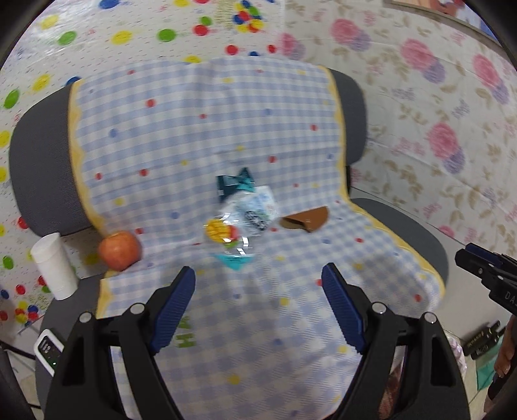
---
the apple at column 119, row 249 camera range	11.0 inches
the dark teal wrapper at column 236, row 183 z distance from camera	14.6 inches
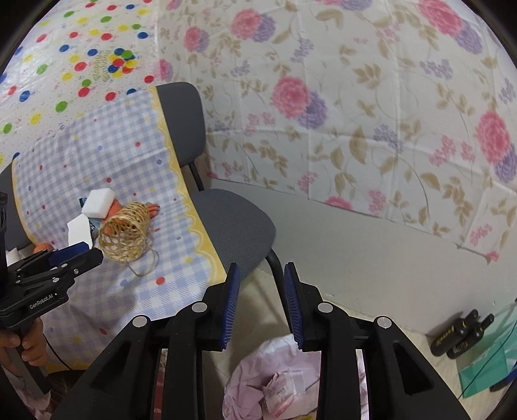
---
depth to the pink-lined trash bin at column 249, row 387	12.1 inches
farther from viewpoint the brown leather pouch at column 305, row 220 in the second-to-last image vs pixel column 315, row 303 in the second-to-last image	the brown leather pouch at column 305, row 220 in the second-to-last image
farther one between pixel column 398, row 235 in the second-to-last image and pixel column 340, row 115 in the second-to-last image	pixel column 340, row 115 in the second-to-last image
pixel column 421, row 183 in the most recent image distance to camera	12.9 inches
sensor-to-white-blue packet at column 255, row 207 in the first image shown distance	14.6 inches
